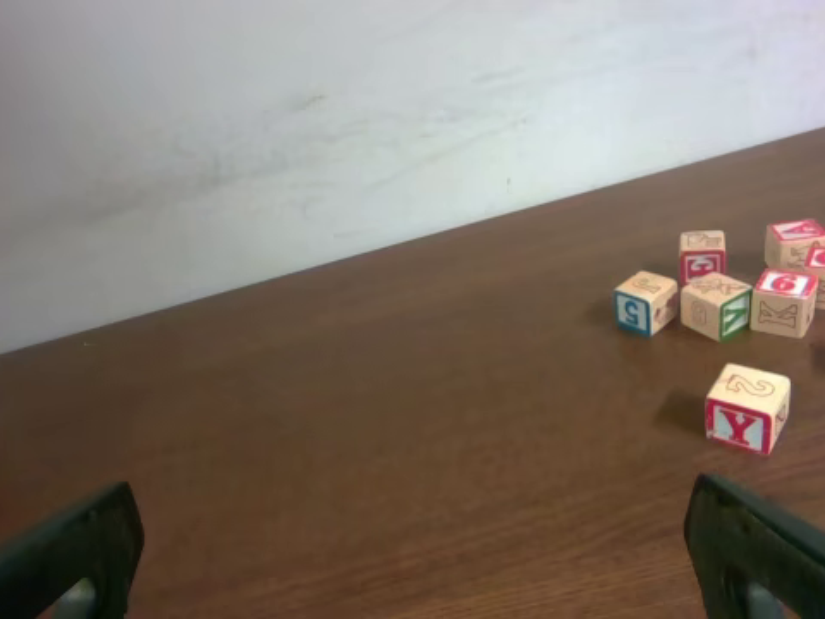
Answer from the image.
Does reaching the neighbour block @ (750, 394) mean moving the hand left or right?
[A] left [B] right
[B] right
Estimate the camera's range to the neighbour block @ (750, 394).
[A] 17cm [B] 10cm [C] 28cm
[C] 28cm
